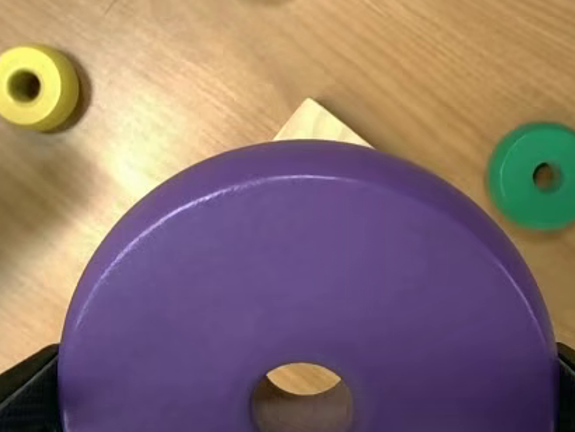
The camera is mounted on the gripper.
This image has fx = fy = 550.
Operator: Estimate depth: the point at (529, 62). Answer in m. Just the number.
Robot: 0.294
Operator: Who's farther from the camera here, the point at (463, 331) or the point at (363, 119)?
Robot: point at (363, 119)
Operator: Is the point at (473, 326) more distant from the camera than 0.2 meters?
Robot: no
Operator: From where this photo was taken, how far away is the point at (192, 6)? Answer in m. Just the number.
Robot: 0.306
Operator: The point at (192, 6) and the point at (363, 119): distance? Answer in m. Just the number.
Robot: 0.118
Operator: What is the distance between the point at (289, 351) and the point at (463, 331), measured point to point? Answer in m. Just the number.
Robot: 0.024
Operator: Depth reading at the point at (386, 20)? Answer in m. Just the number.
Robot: 0.298
